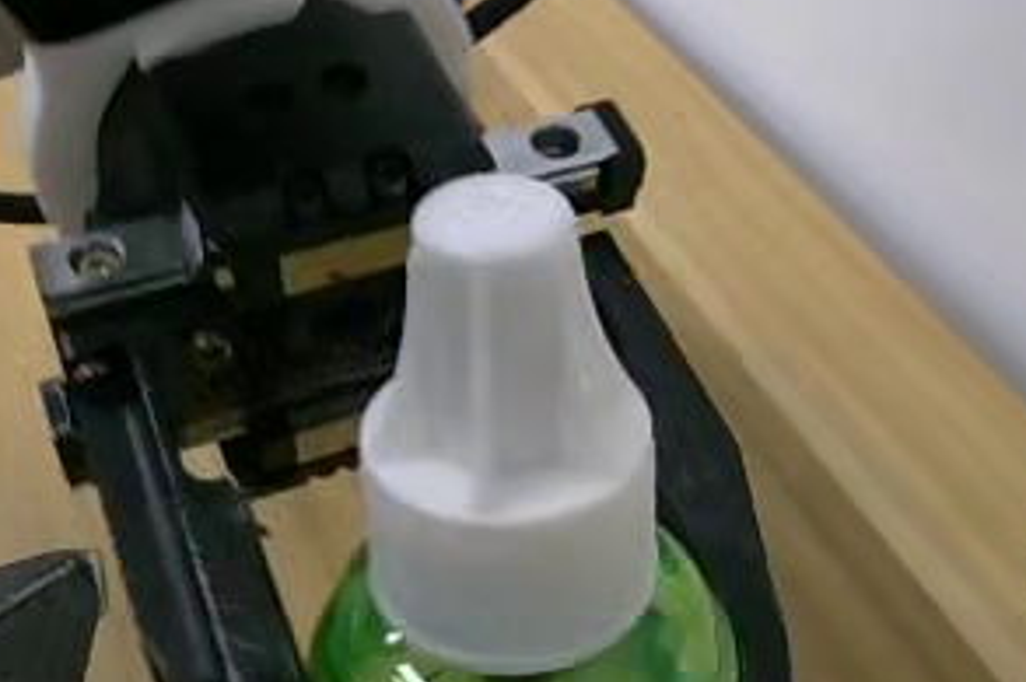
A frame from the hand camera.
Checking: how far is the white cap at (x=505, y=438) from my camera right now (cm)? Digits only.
10.3
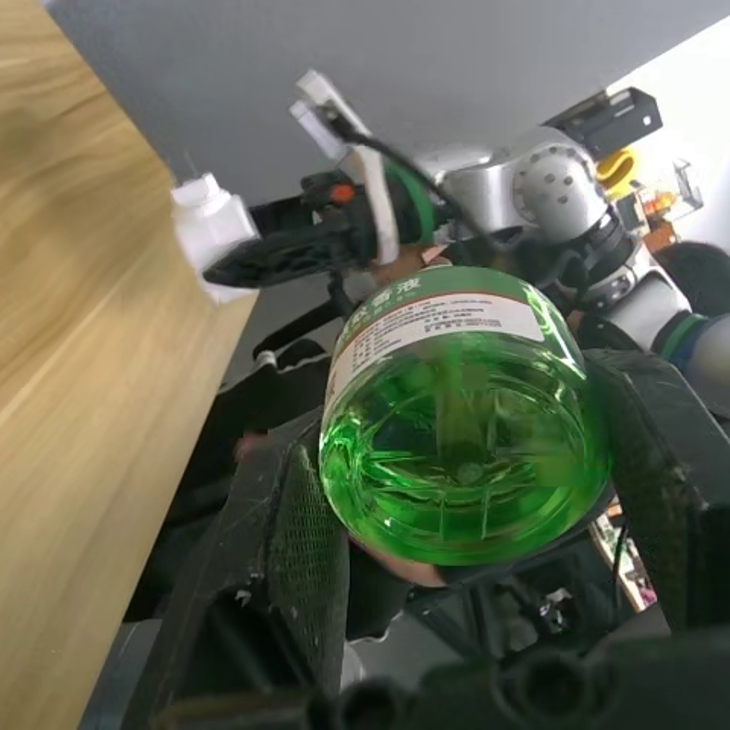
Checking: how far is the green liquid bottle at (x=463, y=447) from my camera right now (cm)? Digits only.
9.0
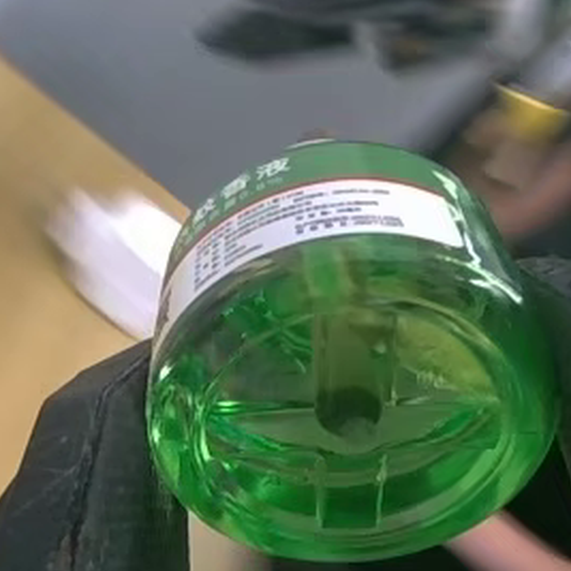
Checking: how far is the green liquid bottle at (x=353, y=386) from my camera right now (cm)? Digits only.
8.6
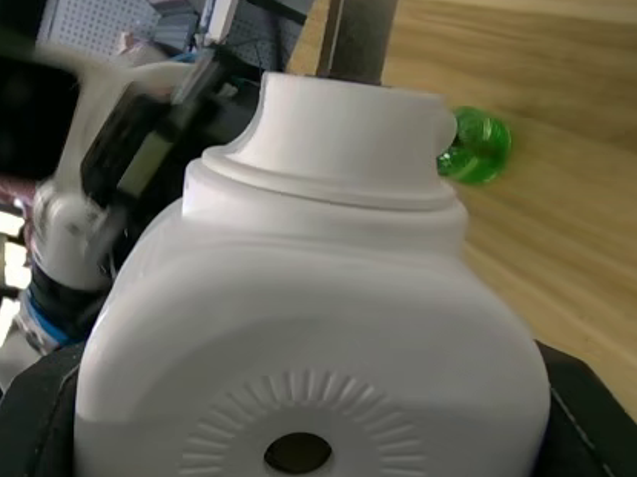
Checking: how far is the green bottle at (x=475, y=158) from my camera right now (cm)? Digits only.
33.8
